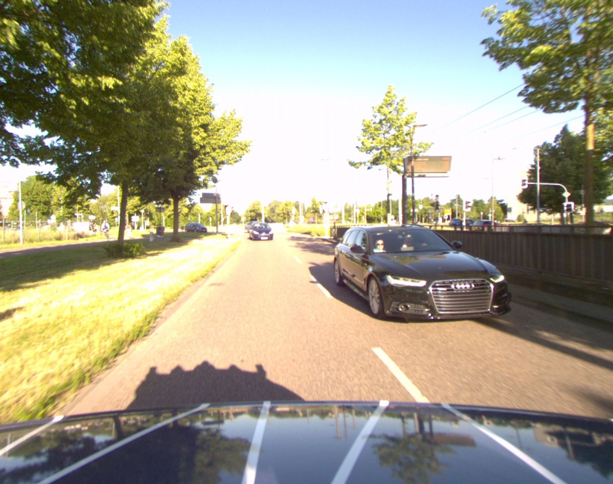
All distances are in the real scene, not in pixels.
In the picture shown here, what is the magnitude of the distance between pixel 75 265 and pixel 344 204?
51103 mm

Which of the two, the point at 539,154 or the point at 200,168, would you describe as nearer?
the point at 200,168

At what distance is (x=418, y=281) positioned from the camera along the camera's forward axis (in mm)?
5994

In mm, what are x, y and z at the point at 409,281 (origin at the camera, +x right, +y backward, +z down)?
(1606, -5859, 630)

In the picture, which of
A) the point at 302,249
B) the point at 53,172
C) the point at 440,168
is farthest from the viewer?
the point at 302,249

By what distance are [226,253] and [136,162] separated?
19.1 ft

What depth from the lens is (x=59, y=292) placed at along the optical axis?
25.4 ft

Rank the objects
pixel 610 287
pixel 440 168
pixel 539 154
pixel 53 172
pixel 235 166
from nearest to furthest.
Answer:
pixel 610 287 → pixel 440 168 → pixel 53 172 → pixel 235 166 → pixel 539 154

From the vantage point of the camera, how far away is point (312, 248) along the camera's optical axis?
20.4 m

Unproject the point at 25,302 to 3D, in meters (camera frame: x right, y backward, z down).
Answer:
(-6.06, -6.83, 1.30)

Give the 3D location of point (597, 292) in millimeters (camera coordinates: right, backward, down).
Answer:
(4547, -6147, 776)

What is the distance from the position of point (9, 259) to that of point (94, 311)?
41.6 feet

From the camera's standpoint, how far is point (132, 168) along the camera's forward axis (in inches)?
529

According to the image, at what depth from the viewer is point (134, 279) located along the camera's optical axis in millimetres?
9382

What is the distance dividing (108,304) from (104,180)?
774 centimetres

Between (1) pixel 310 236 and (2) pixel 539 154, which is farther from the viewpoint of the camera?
(2) pixel 539 154

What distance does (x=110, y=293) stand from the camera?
7401 mm

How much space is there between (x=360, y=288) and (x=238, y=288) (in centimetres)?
379

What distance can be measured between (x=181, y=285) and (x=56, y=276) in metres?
5.38

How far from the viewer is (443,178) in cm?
1337

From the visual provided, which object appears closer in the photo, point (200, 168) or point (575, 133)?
point (200, 168)

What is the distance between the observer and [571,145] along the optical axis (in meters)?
45.0

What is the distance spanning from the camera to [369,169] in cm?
1697
